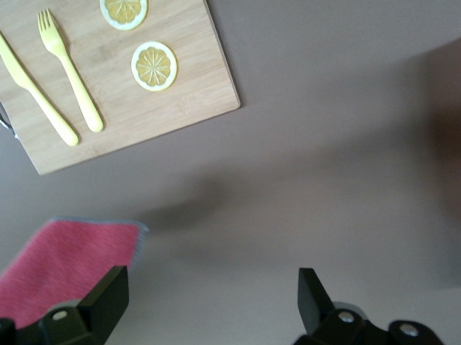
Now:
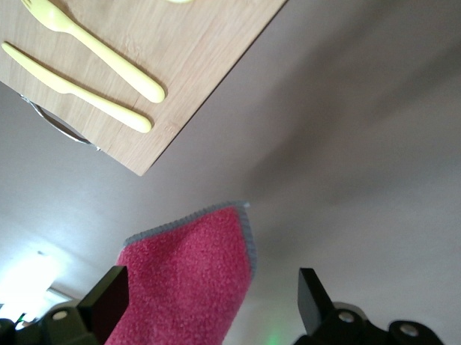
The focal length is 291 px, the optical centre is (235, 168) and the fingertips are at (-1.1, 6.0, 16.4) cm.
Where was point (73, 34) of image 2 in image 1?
[61, 60]
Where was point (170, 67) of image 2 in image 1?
[116, 116]
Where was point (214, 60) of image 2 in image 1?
[146, 128]
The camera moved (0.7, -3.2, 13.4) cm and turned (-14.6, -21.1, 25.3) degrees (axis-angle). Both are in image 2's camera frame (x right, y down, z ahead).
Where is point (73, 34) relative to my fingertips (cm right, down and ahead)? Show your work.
Same point in image 1: (61, 60)
Lens distortion: small
Without the rotation = (61, 60) rotated by (14.6, 21.1, -25.3) degrees = (132, 55)
Shift in x = 132 - 73 = 59 px
Pixels from centre = 132 - 235 = -103 px
Depth = (focal length * move right - pixels from centre * move ahead) / shift = (291 * 0.7 - (-103) * 13.4) / 59 = (203.7 - (-1380.2)) / 59 = 1583.9 / 59 = 26.8 cm
Right of the camera ≈ -15.0 cm
Down from the camera ≈ -12.5 cm
From the fingertips = (right, down, depth) - fingertips = (-15.0, -12.5, 26.8) - (-1.1, 6.0, 16.4) = (-13.9, -18.5, 10.4) cm
If I closed now, would that point be between the fingertips? no
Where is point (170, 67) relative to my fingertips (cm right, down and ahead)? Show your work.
Same point in image 1: (116, 116)
Lens distortion: small
Without the rotation = (116, 116) rotated by (14.6, 21.1, -25.3) degrees = (197, 77)
Shift in x = 197 - 170 = 27 px
Pixels from centre = 197 - 235 = -38 px
Depth = (focal length * move right - pixels from centre * move ahead) / shift = (291 * 0.7 - (-38) * 13.4) / 27 = (203.7 - (-509.2)) / 27 = 712.9 / 27 = 26.4 cm
Right of the camera = (x - centre x) * depth / focal length = (170 - 235) * 26.4 / 291 = -5.9 cm
Down from the camera = (y - centre y) * depth / focal length = (67 - 168) * 26.4 / 291 = -9.2 cm
From the fingertips = (right, down, depth) - fingertips = (-5.9, -9.2, 26.4) - (-1.1, 6.0, 16.4) = (-4.8, -15.2, 10.0) cm
If I closed now, would that point be between the fingertips? no
